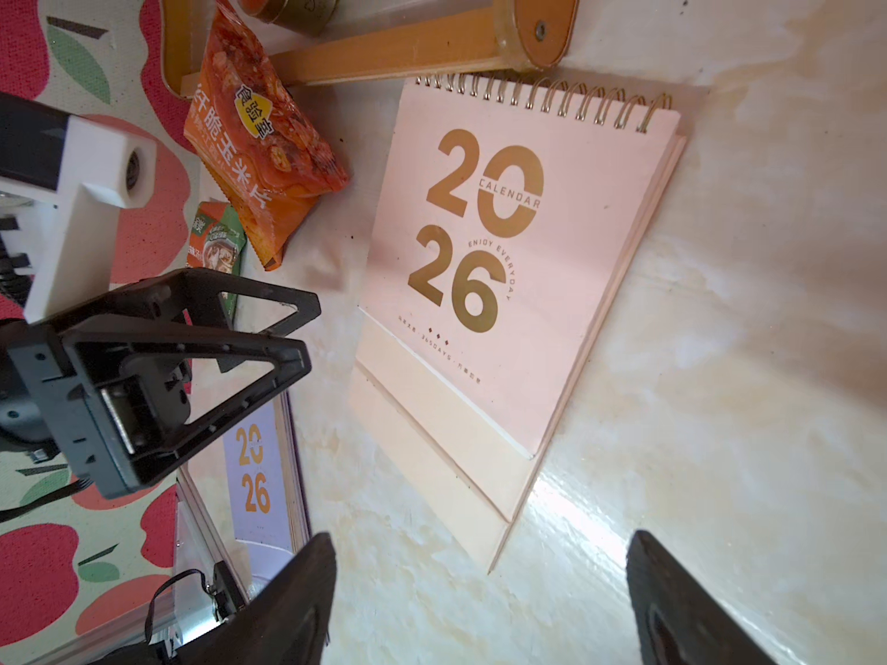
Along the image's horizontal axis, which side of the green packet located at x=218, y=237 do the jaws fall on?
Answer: right
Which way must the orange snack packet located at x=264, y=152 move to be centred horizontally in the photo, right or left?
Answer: right
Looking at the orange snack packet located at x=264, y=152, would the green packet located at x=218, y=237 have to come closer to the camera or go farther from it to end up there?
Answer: closer
